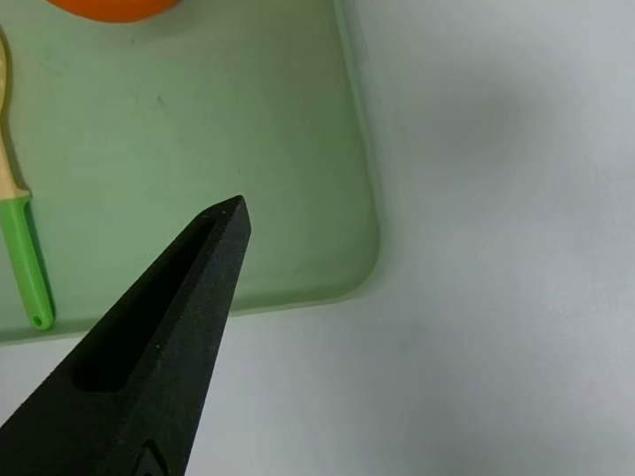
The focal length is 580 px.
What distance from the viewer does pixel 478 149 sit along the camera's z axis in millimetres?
259

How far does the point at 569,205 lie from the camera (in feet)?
0.811

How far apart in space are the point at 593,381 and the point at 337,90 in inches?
7.32

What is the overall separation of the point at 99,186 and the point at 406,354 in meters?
0.192

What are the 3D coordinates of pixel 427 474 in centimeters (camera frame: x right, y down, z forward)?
(5.9, 12.6, 30.0)

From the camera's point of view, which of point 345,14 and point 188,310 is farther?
point 345,14

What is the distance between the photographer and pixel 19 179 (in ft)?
1.183

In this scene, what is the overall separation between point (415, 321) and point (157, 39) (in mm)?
194

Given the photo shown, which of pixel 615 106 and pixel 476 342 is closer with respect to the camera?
pixel 615 106

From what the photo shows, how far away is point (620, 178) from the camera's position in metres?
0.237

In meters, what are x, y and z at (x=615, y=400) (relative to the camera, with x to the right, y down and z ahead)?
(0.142, 0.078, 0.254)

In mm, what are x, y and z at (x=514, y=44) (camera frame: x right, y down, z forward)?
(87, -86, 245)

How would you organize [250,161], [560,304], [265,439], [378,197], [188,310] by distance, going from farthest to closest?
[265,439]
[250,161]
[378,197]
[560,304]
[188,310]

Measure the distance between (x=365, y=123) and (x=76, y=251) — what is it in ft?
0.616

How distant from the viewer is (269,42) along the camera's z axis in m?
0.288

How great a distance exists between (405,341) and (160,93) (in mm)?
180

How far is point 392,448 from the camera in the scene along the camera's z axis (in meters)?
0.305

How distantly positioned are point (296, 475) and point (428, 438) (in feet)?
0.274

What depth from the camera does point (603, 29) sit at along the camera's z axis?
0.229m

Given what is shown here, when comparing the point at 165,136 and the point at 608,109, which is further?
the point at 165,136

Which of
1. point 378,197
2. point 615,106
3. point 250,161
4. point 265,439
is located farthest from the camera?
point 265,439

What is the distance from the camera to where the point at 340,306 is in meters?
0.300

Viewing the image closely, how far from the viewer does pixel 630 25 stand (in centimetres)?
22.5
